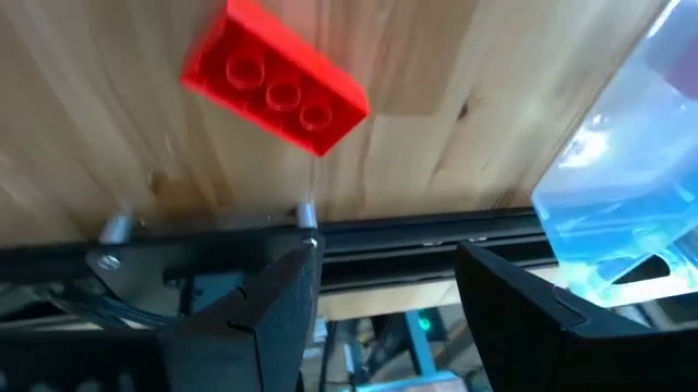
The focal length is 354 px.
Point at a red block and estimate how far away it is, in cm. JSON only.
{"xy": [274, 78], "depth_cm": 12.4}
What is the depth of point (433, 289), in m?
0.351
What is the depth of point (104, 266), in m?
0.187
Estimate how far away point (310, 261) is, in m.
0.094
